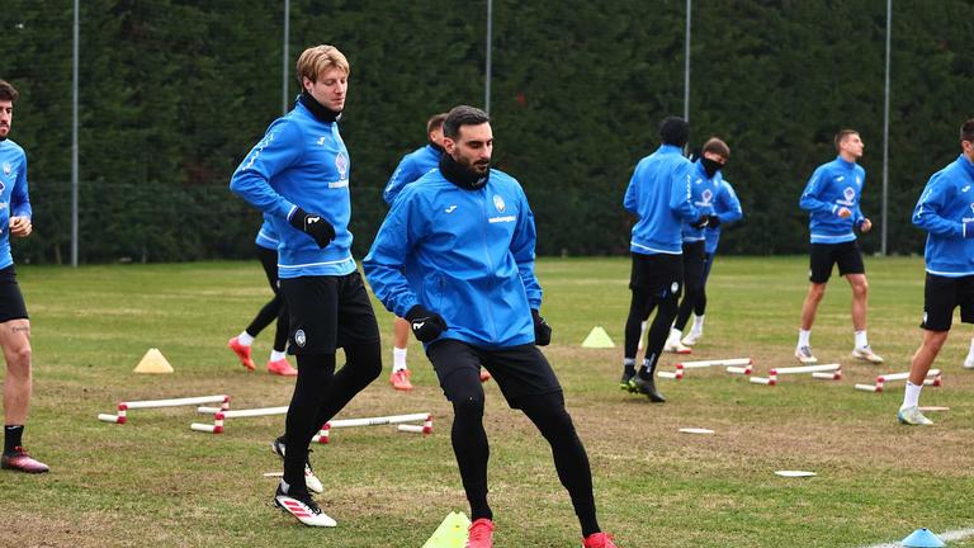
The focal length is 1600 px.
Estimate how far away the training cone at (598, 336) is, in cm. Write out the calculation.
Opposite edges: (580, 345), (615, 345)
Physical span ≈ 34.9 cm
Apparent span = 615 − 580 = 35 px
Depth = focal length × physical span ÷ apparent span = 1600 × 34.9 ÷ 35 = 1595.4 cm
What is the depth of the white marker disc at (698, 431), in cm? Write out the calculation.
Opposite edges: (678, 430), (714, 431)
Physical span ≈ 23.3 cm
Apparent span = √((714 − 678)² + (431 − 430)²) = 36 px
Depth = focal length × physical span ÷ apparent span = 1600 × 23.3 ÷ 36 = 1035.6 cm
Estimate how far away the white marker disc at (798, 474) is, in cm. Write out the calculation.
Opposite edges: (774, 473), (816, 474)
Physical span ≈ 22.7 cm
Apparent span = √((816 − 774)² + (474 − 473)²) = 42 px
Depth = focal length × physical span ÷ apparent span = 1600 × 22.7 ÷ 42 = 864.8 cm
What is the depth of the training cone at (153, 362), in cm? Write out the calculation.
Opposite edges: (133, 369), (174, 369)
Physical span ≈ 33.6 cm
Apparent span = 174 − 133 = 41 px
Depth = focal length × physical span ÷ apparent span = 1600 × 33.6 ÷ 41 = 1311.2 cm
